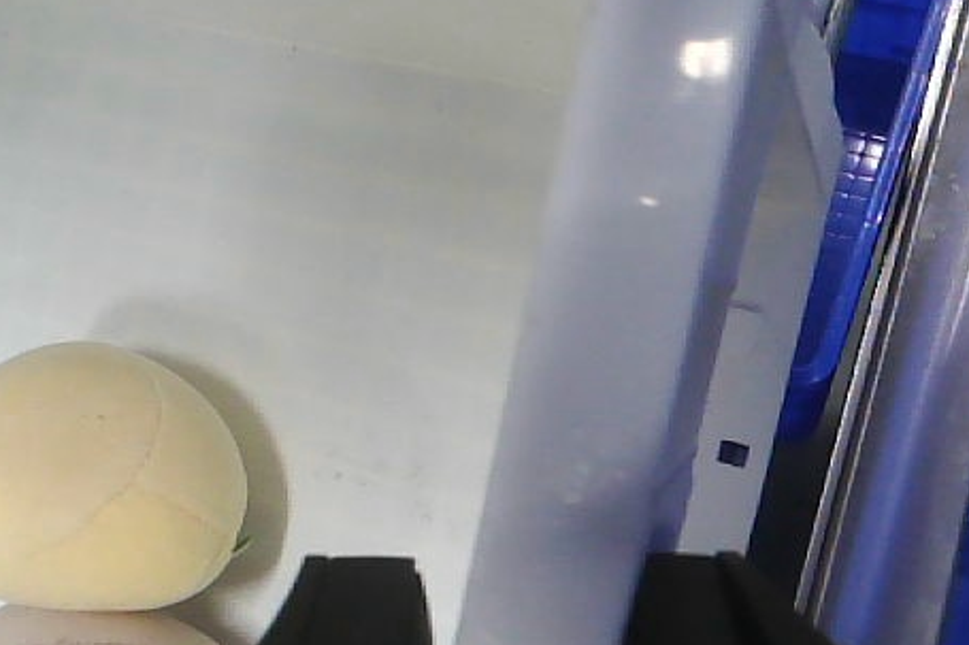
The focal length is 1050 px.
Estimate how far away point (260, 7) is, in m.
0.317
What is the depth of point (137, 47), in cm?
36.4
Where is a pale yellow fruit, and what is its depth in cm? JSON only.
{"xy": [81, 475], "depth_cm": 27.3}
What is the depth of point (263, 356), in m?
0.344
